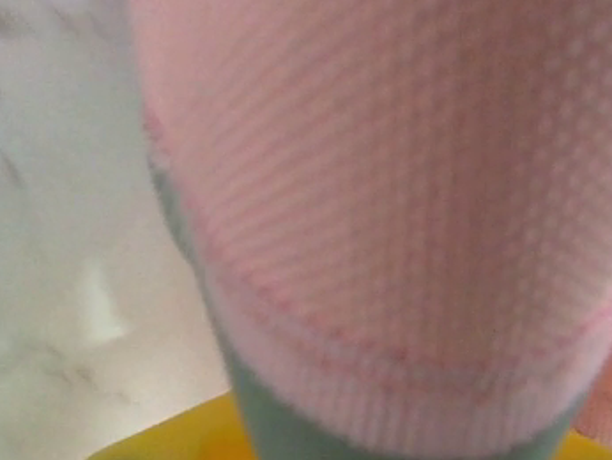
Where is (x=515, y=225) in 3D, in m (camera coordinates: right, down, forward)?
(0.014, 0.000, 0.045)

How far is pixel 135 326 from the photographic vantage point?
0.314 ft

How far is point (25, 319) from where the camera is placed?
0.082 m

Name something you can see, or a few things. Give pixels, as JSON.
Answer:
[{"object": "pink mesh strap", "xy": [393, 165]}]

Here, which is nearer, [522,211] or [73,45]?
[522,211]

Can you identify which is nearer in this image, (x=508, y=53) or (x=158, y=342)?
(x=508, y=53)

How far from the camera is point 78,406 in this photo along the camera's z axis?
0.302ft

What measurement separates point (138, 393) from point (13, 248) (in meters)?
0.032

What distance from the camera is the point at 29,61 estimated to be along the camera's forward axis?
0.072m

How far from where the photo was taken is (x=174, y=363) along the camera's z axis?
10.4 centimetres

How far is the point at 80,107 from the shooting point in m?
0.079

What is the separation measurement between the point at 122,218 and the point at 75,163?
11 millimetres

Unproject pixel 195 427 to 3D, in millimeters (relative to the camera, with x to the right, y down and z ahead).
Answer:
(-11, 20, 74)

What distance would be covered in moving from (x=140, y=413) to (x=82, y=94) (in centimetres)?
4.7

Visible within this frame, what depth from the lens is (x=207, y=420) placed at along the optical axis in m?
0.075

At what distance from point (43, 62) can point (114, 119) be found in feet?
0.038

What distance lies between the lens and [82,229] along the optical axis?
0.084m

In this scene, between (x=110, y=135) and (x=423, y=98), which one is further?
(x=110, y=135)
